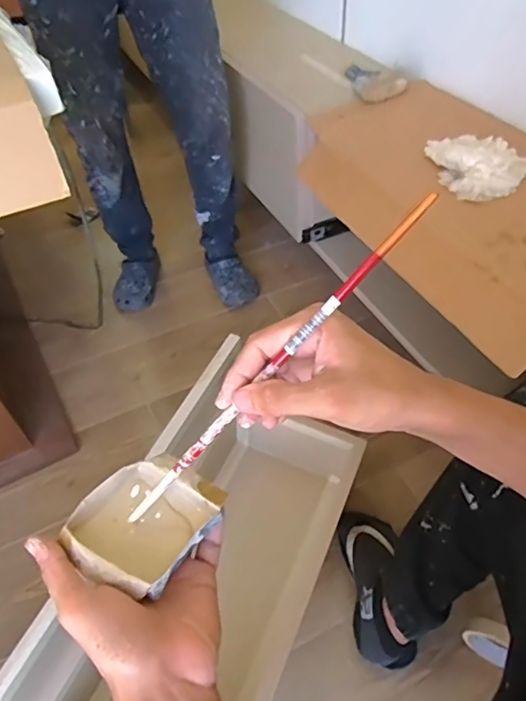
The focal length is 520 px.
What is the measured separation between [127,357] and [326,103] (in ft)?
2.364

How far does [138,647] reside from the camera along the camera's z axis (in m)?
0.304

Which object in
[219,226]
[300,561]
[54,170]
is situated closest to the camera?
[54,170]

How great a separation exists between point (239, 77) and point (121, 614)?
1.176 m

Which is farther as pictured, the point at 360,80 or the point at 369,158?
the point at 360,80

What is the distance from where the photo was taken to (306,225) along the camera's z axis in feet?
4.028

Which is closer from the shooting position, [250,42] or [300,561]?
[300,561]

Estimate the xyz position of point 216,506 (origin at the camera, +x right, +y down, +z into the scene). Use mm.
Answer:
(-34, 115, 380)

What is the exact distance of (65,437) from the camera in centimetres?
112.9

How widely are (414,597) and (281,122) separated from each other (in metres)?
0.942

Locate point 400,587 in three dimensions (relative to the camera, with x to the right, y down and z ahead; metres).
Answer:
(0.199, 0.342, 0.736)

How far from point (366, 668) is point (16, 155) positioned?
845mm

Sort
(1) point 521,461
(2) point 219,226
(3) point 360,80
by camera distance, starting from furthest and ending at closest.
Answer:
1. (2) point 219,226
2. (3) point 360,80
3. (1) point 521,461

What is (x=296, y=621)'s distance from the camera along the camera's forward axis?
2.671ft

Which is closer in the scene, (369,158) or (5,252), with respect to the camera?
(369,158)

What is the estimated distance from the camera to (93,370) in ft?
4.111

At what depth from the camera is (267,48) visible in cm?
123.8

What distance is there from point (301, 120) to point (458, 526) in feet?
2.598

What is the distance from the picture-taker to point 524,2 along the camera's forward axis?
3.415 ft

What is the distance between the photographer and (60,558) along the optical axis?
349mm

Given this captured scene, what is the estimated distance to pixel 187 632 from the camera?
32.4 centimetres

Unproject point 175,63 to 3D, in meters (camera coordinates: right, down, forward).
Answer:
(-0.178, -0.583, 1.079)

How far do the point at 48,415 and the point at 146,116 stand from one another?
1345 millimetres
